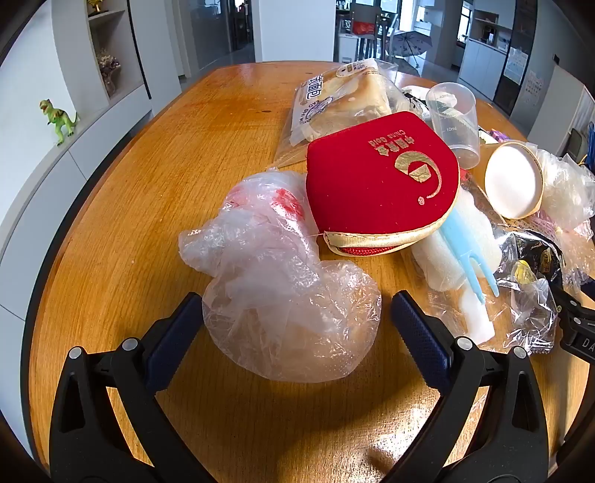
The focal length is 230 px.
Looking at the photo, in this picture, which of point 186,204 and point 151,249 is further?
point 186,204

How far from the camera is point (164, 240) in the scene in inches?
5.64

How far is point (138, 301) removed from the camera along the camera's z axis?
0.382ft

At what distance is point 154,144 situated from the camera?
221 mm

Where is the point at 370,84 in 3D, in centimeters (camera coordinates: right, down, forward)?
(5.5, -12.0, 14.2)

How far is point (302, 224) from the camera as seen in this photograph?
0.100 meters

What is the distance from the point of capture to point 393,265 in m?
0.134

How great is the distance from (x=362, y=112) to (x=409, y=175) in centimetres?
8.0

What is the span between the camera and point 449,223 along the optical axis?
4.07 inches

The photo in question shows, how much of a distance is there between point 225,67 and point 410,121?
54.0 cm

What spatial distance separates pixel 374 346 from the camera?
107mm

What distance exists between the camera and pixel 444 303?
0.118 m

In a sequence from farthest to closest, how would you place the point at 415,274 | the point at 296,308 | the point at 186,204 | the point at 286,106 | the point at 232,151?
the point at 286,106 → the point at 232,151 → the point at 186,204 → the point at 415,274 → the point at 296,308

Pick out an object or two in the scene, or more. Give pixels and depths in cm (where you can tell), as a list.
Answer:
- clear measuring cup [456, 119]
- red zip pouch [379, 182]: 9.4 cm
- bagged bread [342, 100]: 15.0 cm
- blue plastic fork [465, 245]: 9.8 cm
- crumpled clear bag [283, 282]
- round paper tub [515, 180]

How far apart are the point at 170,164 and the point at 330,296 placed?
20.0 centimetres

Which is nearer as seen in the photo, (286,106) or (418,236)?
(418,236)

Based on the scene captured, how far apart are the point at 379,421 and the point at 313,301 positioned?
2.99 inches

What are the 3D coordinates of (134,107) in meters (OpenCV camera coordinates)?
(-0.873, -0.700, 0.833)
